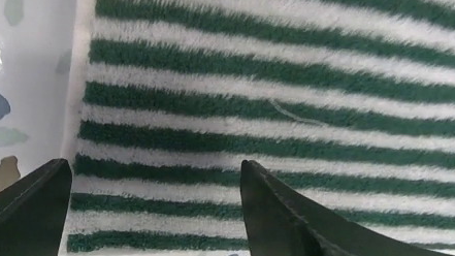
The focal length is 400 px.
the striped towel located at (296, 20) left or right of hand ... right
forward gap from fingertips along the gripper's pointing direction to the striped towel located at (296, 20) ... 2.1 inches
